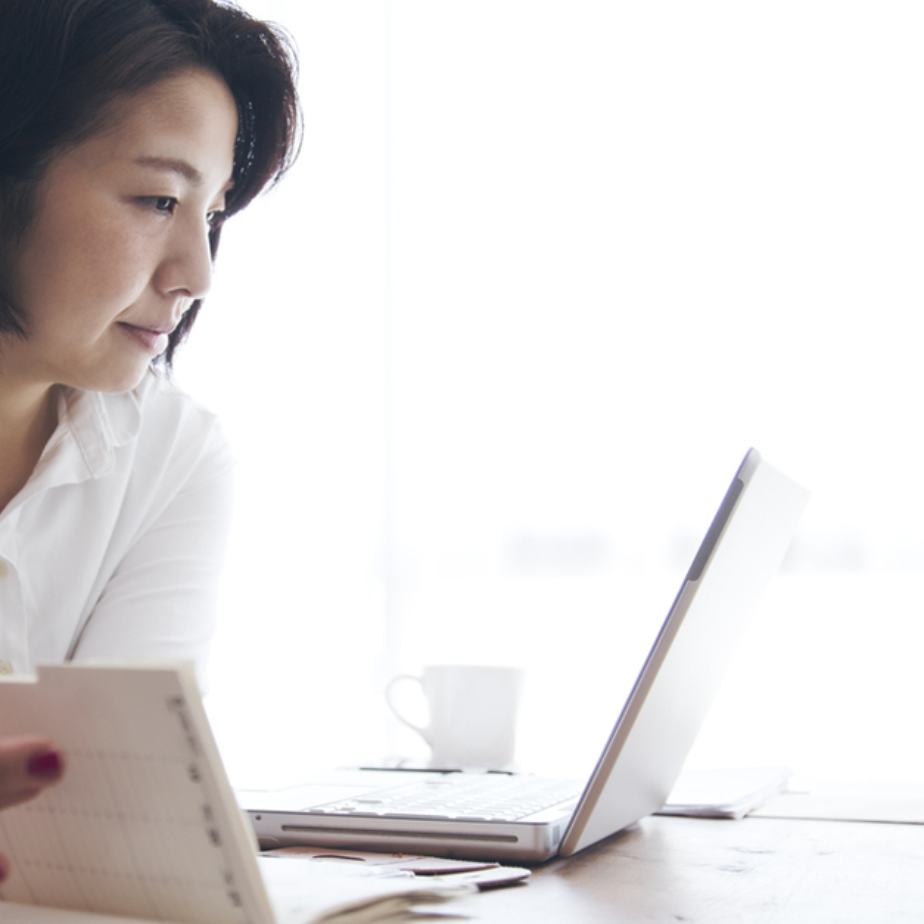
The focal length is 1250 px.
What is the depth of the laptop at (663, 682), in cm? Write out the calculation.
Endpoints: (265, 844), (804, 488)
Actual span ≈ 40.9 cm
Span in the image = √((804 − 265)² + (844 − 488)²) = 646 px
Depth = focal length × actual span ÷ span in the image = 1250 × 40.9 ÷ 646 = 79.1 cm
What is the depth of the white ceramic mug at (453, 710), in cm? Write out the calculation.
Endpoints: (383, 695), (520, 695)
Actual span ≈ 13.7 cm
Span in the image = 520 − 383 = 137 px
Depth = focal length × actual span ÷ span in the image = 1250 × 13.7 ÷ 137 = 125.0 cm
